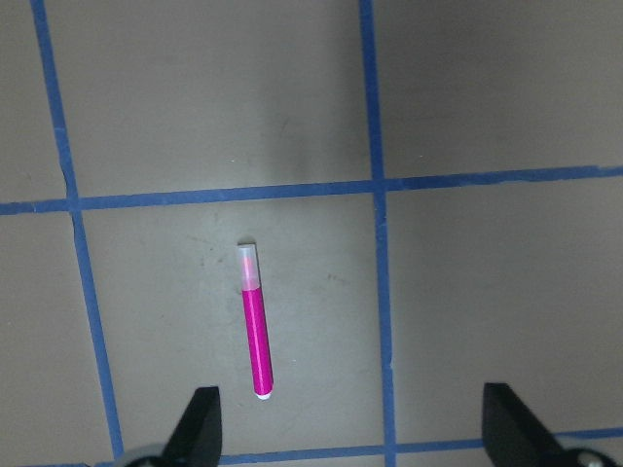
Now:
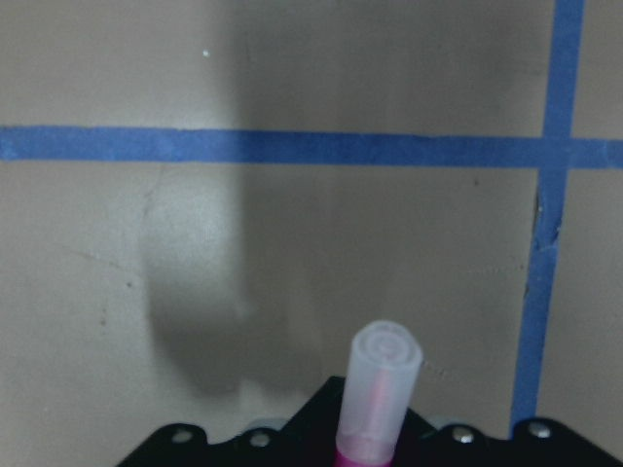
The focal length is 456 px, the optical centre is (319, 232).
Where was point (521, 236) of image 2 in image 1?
[370, 196]
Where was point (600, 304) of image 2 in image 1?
[413, 225]
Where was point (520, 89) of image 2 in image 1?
[358, 134]
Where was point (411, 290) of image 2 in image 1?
[323, 222]
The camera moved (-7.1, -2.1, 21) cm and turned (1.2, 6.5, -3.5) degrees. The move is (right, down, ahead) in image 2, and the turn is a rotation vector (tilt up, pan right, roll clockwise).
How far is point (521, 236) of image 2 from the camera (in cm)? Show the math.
Match in image 1: (370, 196)
Lens distortion: small
Corrected for the turn = (370, 196) rotated by (-1.2, -6.5, 3.5) degrees = (320, 207)
Parallax in x = 320 - 521 = -201 px
Pixels from centre = 320 - 319 = 1 px
Depth = (focal length × move right - pixels from centre × move ahead) / parallax = (456 × (-7.1) - 1 × 21) / (-201) = (-3237.6 - 21) / (-201) = -3258.6 / (-201) = 16.2 cm
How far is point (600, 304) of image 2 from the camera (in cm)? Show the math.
Match in image 1: (413, 225)
Lens distortion: small
Corrected for the turn = (413, 225) rotated by (-1.2, -6.5, 3.5) degrees = (360, 239)
Parallax in x = 360 - 600 = -240 px
Pixels from centre = 360 - 319 = 41 px
Depth = (focal length × move right - pixels from centre × move ahead) / parallax = (456 × (-7.1) - 41 × 21) / (-240) = (-3237.6 - 861) / (-240) = -4098.6 / (-240) = 17.1 cm
